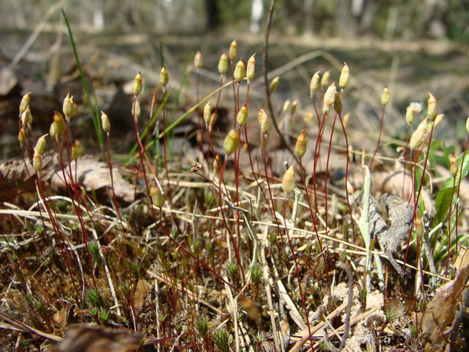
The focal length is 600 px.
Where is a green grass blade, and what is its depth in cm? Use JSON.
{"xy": [86, 85], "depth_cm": 10.5}
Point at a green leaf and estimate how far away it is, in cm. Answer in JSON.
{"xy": [442, 204], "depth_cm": 8.6}
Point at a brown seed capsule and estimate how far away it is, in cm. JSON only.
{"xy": [419, 135], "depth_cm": 7.6}
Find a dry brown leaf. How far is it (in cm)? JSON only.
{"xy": [141, 293], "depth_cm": 8.2}
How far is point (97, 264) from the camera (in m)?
0.087
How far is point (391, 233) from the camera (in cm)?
8.4
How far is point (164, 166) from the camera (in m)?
0.110
